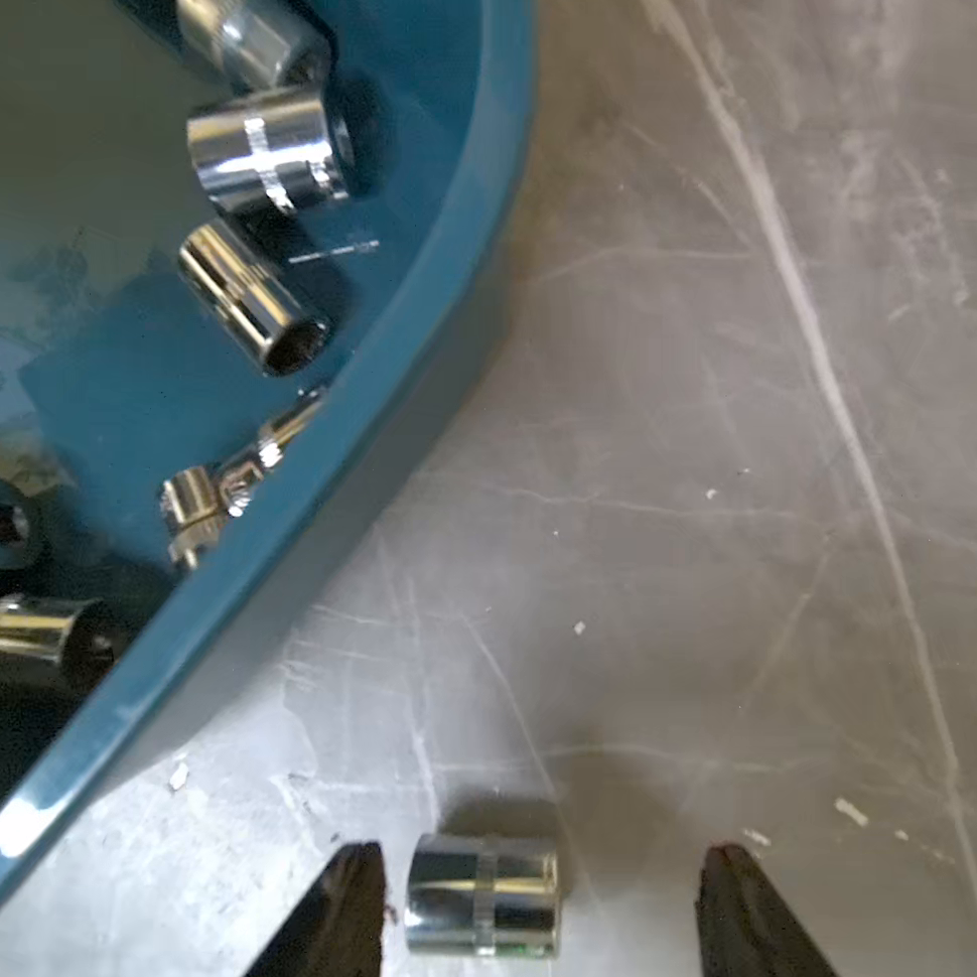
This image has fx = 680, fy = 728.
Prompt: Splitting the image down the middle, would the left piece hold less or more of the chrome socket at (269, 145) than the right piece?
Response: more

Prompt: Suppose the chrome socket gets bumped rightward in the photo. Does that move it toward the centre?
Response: yes

